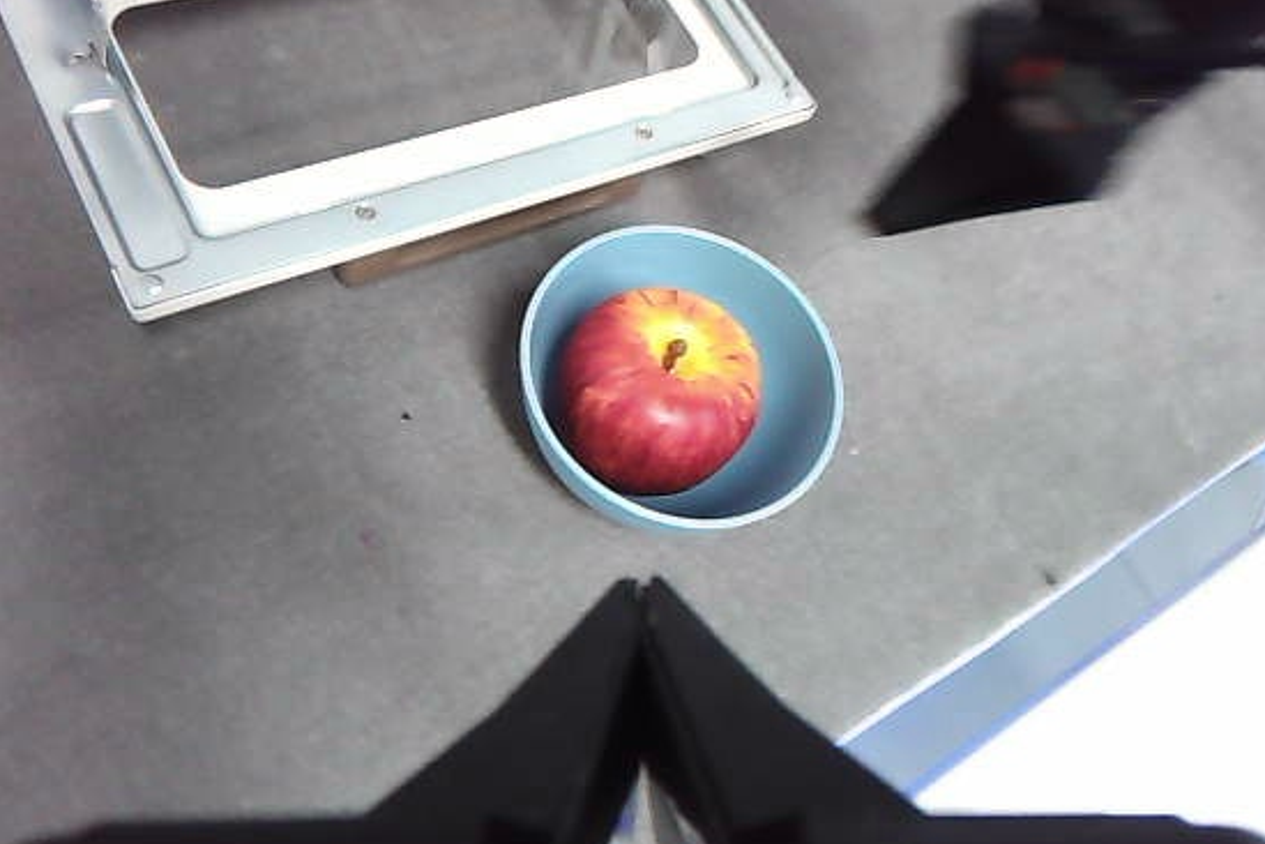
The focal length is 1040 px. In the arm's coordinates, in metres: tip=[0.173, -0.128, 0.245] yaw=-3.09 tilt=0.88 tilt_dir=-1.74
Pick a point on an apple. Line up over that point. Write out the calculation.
Apple: at (660, 365)
Spot straight below the gripper: (451, 830)
Gap right in the image ≈ 0.052 m
Gap up in the image ≈ 0.140 m
Image right, in the arm's axes = (cos(yaw), sin(yaw)) = (cos(-3.09), sin(-3.09)) = (-0.999, -0.052)
Image up, in the arm's axes = (-sin(yaw), cos(yaw)) = (0.052, -0.999)
Move = gap right × image right + gap up × image up = 0.052 × (-0.999, -0.052) + 0.140 × (0.052, -0.999) = (-0.045, -0.143) m
New position = tip + move = (0.173, -0.128) + (-0.045, -0.143) = (0.128, -0.271) m
Length of the move = √((-0.045)² + (-0.143)²) = 0.150 m
Lined up before the move (within 0.02 m)? 0.150 ≥ 0.02, so no
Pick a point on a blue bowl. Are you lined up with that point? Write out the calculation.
Blue bowl: at (784, 457)
Spot straight below the gripper: (451, 830)
Gap right in the image ≈ 0.105 m
Gap up in the image ≈ 0.123 m
Image right, in the arm's axes = (cos(yaw), sin(yaw)) = (cos(-3.09), sin(-3.09)) = (-0.999, -0.052)
Image up, in the arm's axes = (-sin(yaw), cos(yaw)) = (0.052, -0.999)
Move = gap right × image right + gap up × image up = 0.105 × (-0.999, -0.052) + 0.123 × (0.052, -0.999) = (-0.098, -0.128) m
New position = tip + move = (0.173, -0.128) + (-0.098, -0.128) = (0.075, -0.256) m
Length of the move = √((-0.098)² + (-0.128)²) = 0.161 m
Lined up (within 0.02 m)? 0.161 ≥ 0.02, so no
